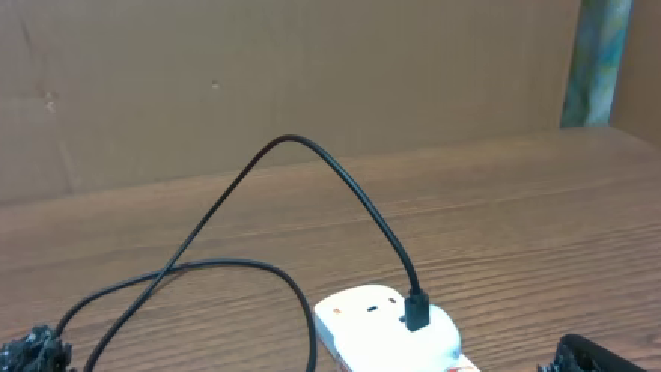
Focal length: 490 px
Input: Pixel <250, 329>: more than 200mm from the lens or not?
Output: Yes.
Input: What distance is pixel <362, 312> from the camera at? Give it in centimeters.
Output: About 33.1cm.
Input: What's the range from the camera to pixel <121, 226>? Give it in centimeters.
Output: About 51.3cm.
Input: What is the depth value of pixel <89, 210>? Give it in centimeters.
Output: About 55.3cm.
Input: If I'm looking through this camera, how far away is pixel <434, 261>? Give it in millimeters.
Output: About 431mm.
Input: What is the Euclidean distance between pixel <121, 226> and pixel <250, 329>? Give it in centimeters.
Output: About 23.0cm.
